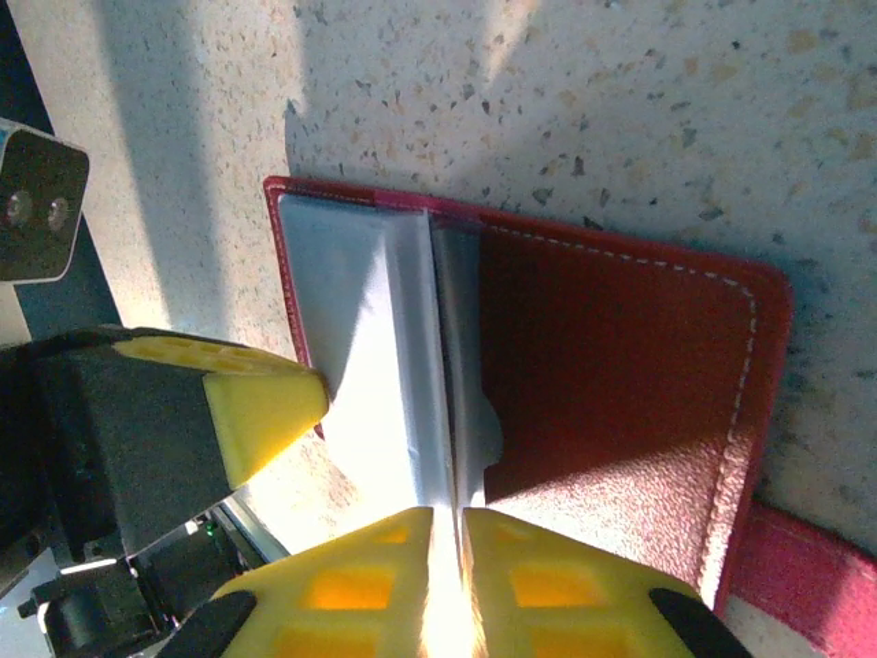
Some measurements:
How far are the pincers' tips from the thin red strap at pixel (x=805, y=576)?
2 inches.

